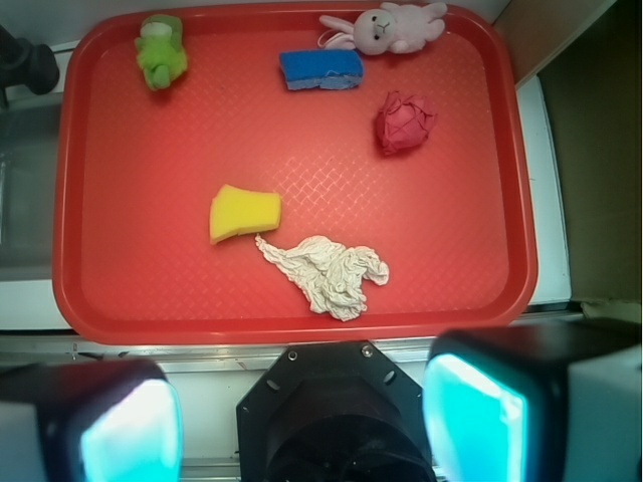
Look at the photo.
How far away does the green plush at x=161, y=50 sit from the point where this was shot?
0.282 m
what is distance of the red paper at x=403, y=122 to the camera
0.287 m
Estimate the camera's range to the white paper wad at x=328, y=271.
0.286 m
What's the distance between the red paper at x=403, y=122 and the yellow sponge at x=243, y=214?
0.161 m
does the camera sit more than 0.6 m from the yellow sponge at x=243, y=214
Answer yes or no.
no
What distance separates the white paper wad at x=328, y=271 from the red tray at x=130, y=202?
0.189 m
